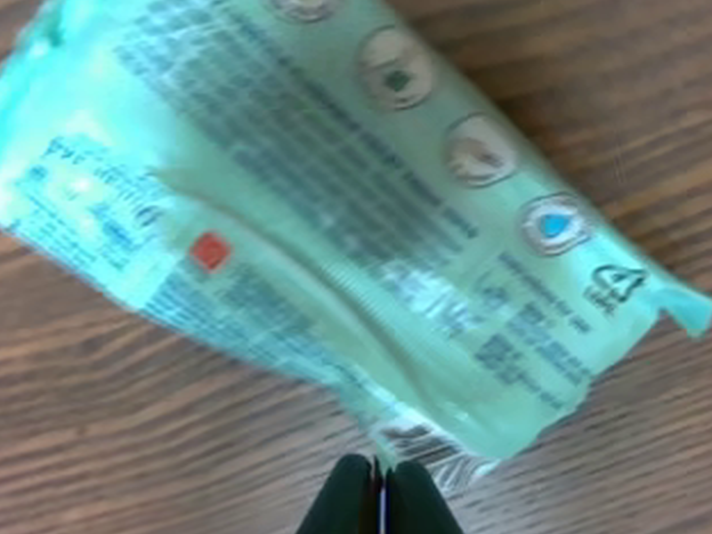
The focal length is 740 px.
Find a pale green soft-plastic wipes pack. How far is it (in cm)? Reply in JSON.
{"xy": [224, 140], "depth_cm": 11.0}
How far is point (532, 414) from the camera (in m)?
0.130
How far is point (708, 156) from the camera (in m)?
0.145
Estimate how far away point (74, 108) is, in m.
0.108
